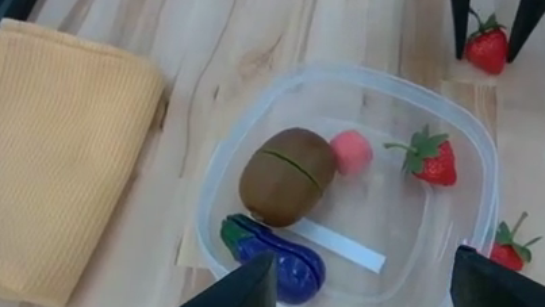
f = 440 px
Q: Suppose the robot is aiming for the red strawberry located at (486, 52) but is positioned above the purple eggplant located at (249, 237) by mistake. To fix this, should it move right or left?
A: right
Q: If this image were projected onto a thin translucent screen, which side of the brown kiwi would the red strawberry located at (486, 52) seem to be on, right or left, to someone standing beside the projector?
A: right
